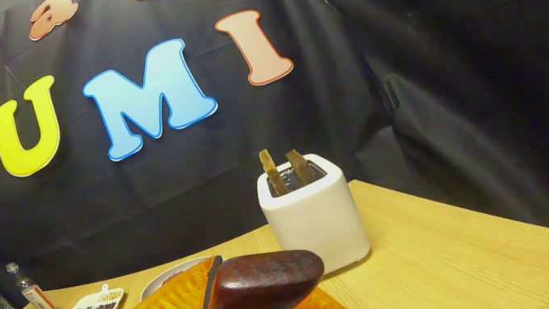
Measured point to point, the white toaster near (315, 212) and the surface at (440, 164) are fifty-three centimetres apart.
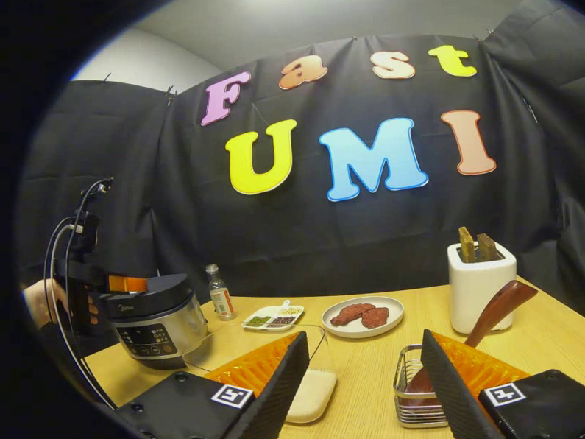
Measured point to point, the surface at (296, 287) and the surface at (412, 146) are seventy centimetres apart.
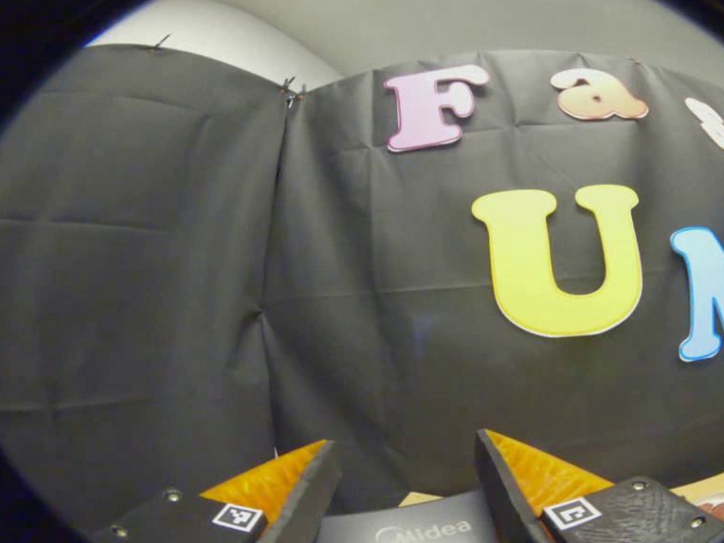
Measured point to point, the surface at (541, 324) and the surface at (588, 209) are thirty centimetres apart.
